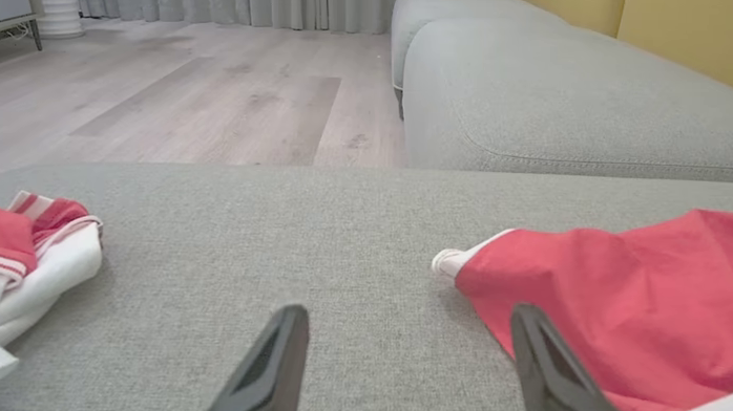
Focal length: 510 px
- Please report the distance between the lens and the spot at pixel x=48, y=236.
- 25.0 cm or so.
- Measured from the camera, is the spot at pixel x=446, y=39 farther than the spot at pixel x=397, y=65?
- No
- How far back from the spot at pixel x=339, y=303 is the spot at pixel x=627, y=191 along the optical axis?
- 14.2 cm more distance.
